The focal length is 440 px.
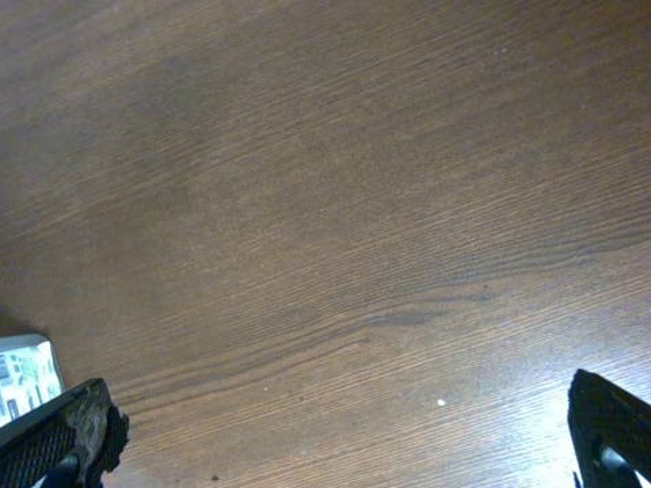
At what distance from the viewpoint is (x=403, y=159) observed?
336 mm

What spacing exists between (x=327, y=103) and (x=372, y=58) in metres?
0.049

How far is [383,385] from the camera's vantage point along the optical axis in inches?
12.87

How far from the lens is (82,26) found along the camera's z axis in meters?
0.375

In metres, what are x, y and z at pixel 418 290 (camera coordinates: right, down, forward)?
(0.069, 0.035, 0.329)

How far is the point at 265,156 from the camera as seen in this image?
0.349m

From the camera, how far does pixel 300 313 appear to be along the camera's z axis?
0.337 meters

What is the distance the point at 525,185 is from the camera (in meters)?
0.325

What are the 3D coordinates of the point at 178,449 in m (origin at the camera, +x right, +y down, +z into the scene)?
(-0.115, 0.160, 0.341)

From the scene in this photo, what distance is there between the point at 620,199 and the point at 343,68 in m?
0.228

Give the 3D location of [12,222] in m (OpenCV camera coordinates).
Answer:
(-0.266, -0.018, 0.369)

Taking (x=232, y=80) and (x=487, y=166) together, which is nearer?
(x=487, y=166)

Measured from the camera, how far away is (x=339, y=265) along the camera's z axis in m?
0.336

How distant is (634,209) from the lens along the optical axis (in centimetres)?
31.5

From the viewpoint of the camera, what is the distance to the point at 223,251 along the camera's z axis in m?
0.347

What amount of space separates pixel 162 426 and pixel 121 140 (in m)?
0.234

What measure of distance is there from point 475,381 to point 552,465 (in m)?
0.078

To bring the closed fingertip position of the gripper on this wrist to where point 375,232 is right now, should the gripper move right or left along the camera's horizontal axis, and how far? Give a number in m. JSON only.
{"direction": "right", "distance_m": 0.038}

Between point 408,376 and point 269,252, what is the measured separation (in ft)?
0.460

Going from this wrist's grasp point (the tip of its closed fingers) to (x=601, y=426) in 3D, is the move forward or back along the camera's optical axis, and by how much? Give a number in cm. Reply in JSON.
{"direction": "back", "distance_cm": 1.8}

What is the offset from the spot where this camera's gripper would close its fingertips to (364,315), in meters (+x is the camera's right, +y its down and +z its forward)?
(0.030, 0.019, 0.237)

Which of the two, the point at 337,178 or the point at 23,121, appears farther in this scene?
the point at 23,121

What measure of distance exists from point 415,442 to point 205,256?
0.696ft

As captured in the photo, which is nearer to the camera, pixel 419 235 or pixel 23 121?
pixel 419 235

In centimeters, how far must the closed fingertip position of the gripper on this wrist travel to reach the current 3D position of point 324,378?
24.7
